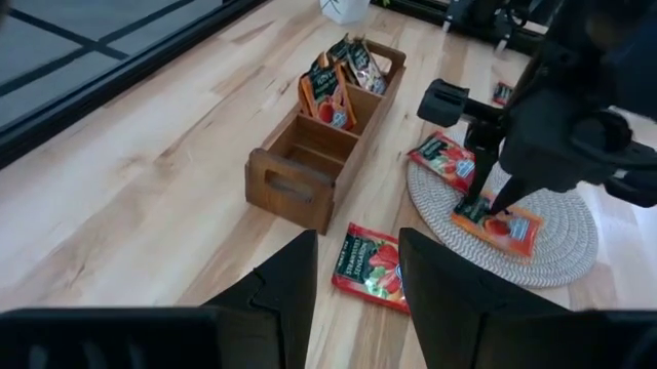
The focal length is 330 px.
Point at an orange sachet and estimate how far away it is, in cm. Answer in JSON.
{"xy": [507, 230], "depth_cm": 30.7}
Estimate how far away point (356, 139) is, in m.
0.308
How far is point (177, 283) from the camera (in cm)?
24.2
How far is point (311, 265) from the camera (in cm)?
8.8
